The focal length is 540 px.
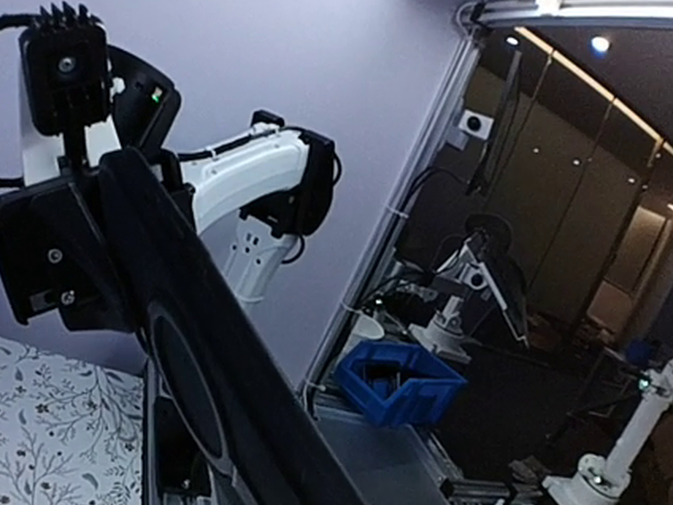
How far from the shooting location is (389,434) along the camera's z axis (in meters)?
0.98

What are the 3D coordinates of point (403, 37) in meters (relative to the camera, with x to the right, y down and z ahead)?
(0.110, -0.339, 0.808)

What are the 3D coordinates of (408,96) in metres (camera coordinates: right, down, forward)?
(0.118, -0.250, 0.842)

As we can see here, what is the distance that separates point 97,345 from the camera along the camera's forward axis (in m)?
0.79

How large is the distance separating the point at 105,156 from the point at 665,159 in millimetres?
5109

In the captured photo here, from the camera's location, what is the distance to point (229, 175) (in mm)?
453

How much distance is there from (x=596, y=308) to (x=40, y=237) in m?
5.01

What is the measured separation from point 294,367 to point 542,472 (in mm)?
2502

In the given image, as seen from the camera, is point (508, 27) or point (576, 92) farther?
point (576, 92)

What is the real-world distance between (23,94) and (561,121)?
423.9 cm

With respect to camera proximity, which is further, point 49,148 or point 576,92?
point 576,92

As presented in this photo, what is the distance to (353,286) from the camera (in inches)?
36.16

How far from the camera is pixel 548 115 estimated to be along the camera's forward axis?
3842mm

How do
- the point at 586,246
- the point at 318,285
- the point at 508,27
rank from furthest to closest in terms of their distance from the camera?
the point at 586,246, the point at 318,285, the point at 508,27

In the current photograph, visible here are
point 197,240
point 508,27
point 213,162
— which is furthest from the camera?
point 508,27

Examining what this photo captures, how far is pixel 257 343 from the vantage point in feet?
0.39

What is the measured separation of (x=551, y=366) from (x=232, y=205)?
15.575 ft

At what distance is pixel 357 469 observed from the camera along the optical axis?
82.8 centimetres

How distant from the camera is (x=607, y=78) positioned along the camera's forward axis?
3800mm

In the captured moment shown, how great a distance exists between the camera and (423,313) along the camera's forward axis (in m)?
1.56

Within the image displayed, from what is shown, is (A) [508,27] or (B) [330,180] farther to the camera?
(A) [508,27]

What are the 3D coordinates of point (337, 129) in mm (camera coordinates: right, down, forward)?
(3, -190, 826)

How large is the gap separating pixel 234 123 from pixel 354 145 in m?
0.19
